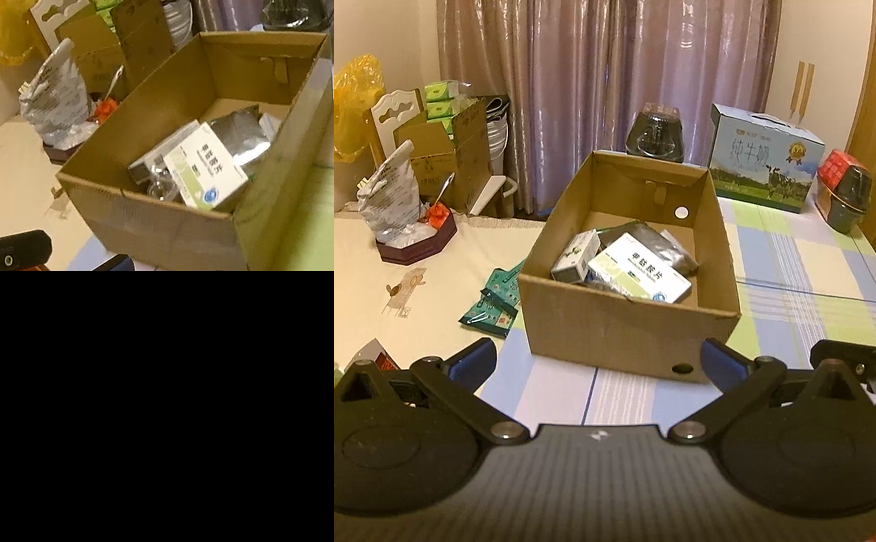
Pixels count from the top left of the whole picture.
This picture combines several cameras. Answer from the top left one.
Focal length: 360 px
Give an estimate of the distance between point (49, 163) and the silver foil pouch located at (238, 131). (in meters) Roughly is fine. 0.92
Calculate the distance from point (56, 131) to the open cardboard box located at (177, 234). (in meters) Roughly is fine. 0.97
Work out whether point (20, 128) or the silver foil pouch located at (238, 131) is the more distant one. point (20, 128)
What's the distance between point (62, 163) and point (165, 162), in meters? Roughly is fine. 0.80
